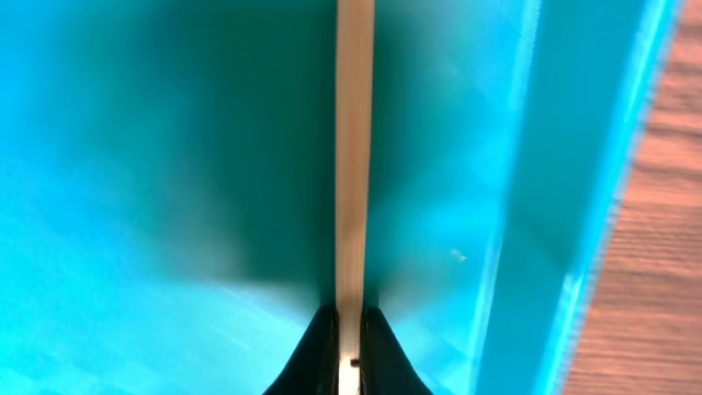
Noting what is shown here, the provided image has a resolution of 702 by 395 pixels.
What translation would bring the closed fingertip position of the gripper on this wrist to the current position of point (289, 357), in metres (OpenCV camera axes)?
(-0.017, 0.012, 0.009)

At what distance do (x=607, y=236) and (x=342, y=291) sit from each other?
7.3 cm

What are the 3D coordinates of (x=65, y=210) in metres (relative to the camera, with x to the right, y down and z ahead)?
(-0.067, 0.003, 0.083)

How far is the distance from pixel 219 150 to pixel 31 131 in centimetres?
4.0

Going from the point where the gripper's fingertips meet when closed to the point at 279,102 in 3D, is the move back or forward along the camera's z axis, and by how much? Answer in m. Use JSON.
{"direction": "back", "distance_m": 0.017}

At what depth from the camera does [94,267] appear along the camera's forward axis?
0.294ft

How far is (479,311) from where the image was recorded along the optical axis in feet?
0.332

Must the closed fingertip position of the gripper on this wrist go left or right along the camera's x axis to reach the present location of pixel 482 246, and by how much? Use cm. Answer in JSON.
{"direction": "right", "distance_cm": 3.6}

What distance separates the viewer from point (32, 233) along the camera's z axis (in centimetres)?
8.5

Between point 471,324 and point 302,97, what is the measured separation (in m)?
0.079

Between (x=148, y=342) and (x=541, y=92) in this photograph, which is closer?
(x=541, y=92)

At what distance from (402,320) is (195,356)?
60mm

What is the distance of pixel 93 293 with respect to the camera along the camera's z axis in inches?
3.65

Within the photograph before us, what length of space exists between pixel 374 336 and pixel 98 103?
7.7 centimetres

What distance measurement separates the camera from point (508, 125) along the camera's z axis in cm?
8.3

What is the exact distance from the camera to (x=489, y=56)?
77mm

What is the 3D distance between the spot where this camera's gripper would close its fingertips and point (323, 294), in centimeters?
1.1

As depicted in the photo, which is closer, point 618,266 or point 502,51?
point 502,51

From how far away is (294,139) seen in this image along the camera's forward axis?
8.1 cm

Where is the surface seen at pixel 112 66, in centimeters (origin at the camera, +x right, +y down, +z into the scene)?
(-4.8, -2.7, 7.2)

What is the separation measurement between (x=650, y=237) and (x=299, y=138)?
9.8 centimetres

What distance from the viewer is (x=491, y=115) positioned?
0.082 m

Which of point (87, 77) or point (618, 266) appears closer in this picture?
point (87, 77)

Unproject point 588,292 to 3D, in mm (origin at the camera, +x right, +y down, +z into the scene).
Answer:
(70, 28, 103)

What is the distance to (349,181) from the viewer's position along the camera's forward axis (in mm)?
85
